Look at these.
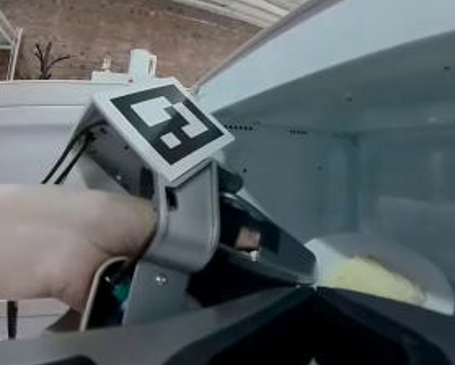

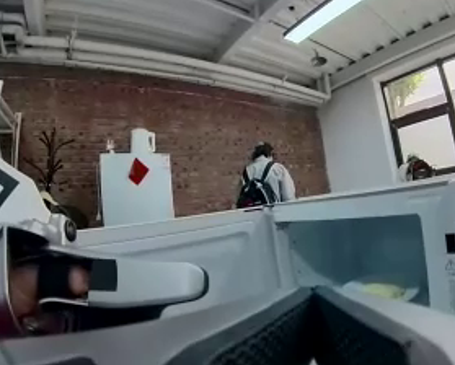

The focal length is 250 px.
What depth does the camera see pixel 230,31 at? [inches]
90.8 in.
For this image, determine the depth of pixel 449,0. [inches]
54.0 in.
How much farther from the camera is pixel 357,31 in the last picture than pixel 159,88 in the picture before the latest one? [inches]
78.1 in.
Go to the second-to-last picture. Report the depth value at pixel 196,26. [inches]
87.6 in.
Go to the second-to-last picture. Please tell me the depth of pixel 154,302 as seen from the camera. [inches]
4.3 in.
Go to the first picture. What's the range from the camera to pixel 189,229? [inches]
4.4 in.
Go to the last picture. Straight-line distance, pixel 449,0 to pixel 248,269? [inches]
116.6 in.
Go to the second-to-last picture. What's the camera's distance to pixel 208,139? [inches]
5.5 in.
